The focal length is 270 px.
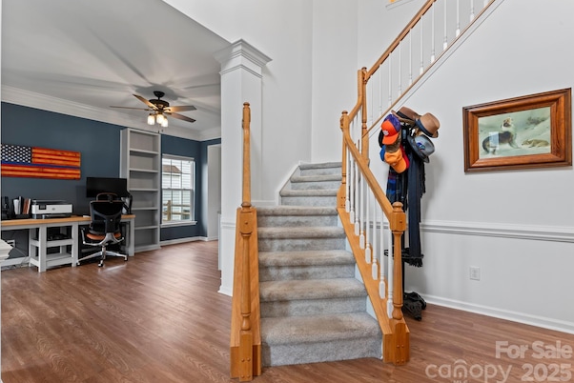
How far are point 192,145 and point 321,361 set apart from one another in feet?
19.8

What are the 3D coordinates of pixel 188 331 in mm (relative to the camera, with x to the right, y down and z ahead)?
(-786, 1114, 2150)

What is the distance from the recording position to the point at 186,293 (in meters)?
2.98

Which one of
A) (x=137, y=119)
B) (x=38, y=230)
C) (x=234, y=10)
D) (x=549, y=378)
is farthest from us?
(x=137, y=119)

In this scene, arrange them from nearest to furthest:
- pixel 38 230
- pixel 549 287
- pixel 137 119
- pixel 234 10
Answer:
pixel 549 287 → pixel 234 10 → pixel 38 230 → pixel 137 119

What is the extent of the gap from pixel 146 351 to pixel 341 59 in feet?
14.6

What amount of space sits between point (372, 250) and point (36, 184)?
5.27 m

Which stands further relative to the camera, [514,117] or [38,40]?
[38,40]

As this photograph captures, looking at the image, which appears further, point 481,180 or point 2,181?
point 2,181

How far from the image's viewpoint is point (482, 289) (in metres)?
2.50

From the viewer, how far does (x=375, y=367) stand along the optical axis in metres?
1.69

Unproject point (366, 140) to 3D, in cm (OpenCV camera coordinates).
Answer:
(82, -52, 278)

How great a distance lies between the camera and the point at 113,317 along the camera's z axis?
7.84 ft

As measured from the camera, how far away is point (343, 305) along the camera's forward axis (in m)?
2.05

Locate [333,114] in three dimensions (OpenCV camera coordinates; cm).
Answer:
(74, -123, 433)

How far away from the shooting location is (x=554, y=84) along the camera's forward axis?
2.24 m

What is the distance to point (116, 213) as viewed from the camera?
4.42 m

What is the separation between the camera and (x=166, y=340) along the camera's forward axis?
200 cm

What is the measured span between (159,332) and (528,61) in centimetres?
383

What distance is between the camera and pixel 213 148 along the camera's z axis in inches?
266

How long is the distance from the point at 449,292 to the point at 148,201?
18.4 feet

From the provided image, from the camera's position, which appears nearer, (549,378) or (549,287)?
(549,378)

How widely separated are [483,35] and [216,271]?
4105mm
